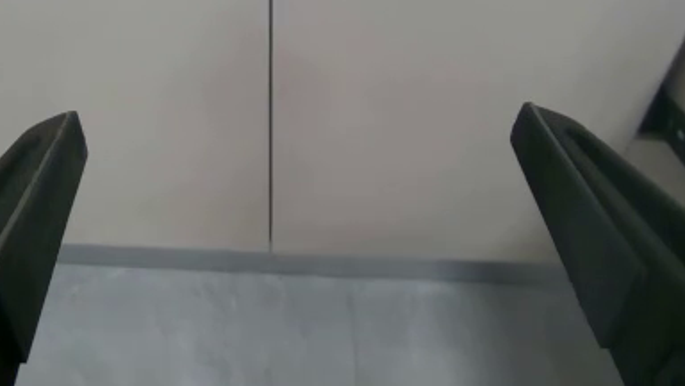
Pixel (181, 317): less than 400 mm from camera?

no

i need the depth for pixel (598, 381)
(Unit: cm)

approx. 87.8 cm

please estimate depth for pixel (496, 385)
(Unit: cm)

approx. 86.0 cm

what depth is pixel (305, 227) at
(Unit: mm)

approx. 805 mm

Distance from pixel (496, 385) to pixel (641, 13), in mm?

approx. 518 mm

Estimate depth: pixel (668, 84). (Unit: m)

approx. 0.673 m

